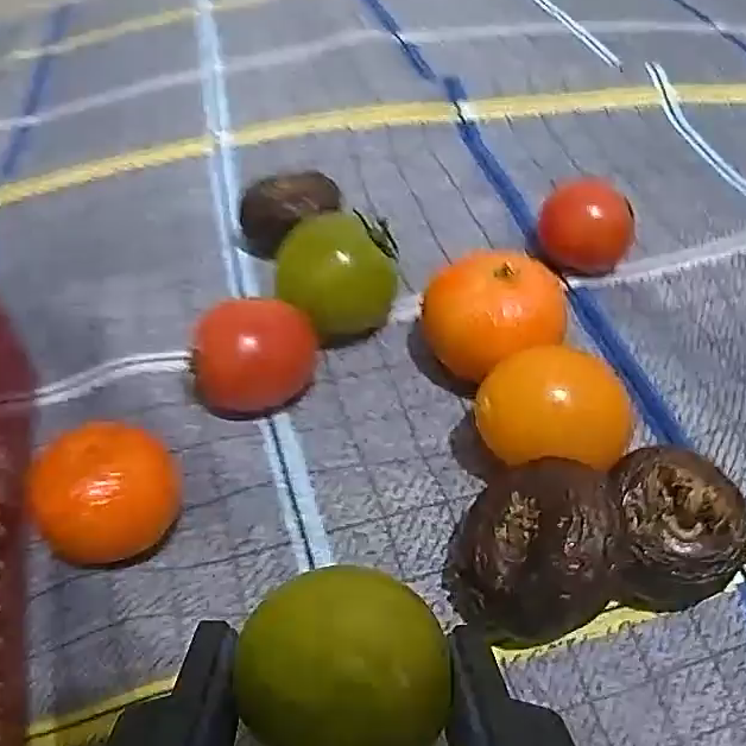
What is the Euclidean distance between the green tomato located at <336, 269> and the red tomato located at <251, 354>? Use a full sentence.
Answer:
The segment joining the green tomato located at <336, 269> and the red tomato located at <251, 354> has a length of 1.4 inches.
Teleop here, how wide is the green tomato located at <336, 269> so I can set the jaws? Use a full sentence.
Answer:
From the image, the width of the green tomato located at <336, 269> is estimated at 1.4 inches.
How far into the scene is the red tomato located at <251, 354>, counting from the camera? Use a full sentence.
Answer:
From the viewpoint of this photo, the red tomato located at <251, 354> is 7.5 inches away.
distance camera the green tomato located at <336, 269>
Use a full sentence.
Answer:
Looking through the camera, the green tomato located at <336, 269> is about 7.9 inches away.
Please work out how wide the red tomato located at <251, 354> is. Use a full sentence.
Answer:
The breadth of the red tomato located at <251, 354> is about 1.3 inches.
